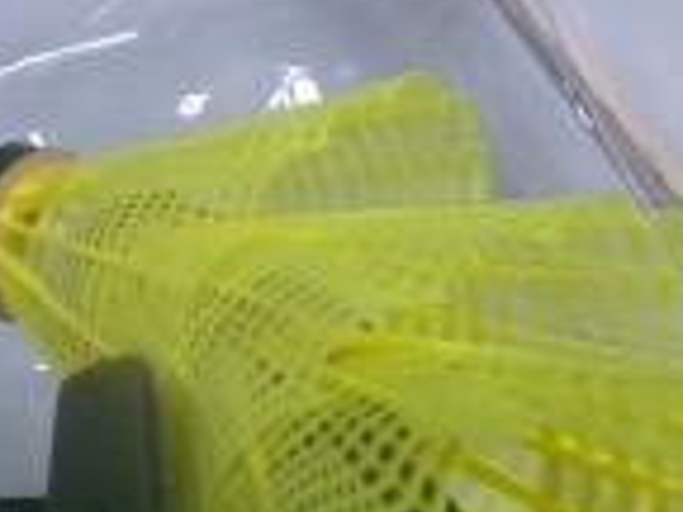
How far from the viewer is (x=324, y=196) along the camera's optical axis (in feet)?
0.460

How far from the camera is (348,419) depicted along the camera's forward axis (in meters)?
0.086

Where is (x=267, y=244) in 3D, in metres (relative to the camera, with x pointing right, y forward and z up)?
(-0.008, 0.115, 0.001)

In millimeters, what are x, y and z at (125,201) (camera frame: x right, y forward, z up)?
(-27, 130, 7)

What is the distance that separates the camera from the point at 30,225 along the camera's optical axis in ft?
0.453

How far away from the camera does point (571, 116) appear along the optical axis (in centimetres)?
29.9

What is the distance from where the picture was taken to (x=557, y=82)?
0.304 metres

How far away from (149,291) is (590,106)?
0.211 metres

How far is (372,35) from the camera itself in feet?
0.990

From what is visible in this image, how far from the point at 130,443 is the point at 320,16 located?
0.233m

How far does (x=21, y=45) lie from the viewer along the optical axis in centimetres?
27.6

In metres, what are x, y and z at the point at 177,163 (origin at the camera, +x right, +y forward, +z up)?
(-0.022, 0.136, 0.012)

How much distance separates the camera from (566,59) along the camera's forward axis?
0.308 meters

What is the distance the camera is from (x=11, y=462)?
21.3 cm
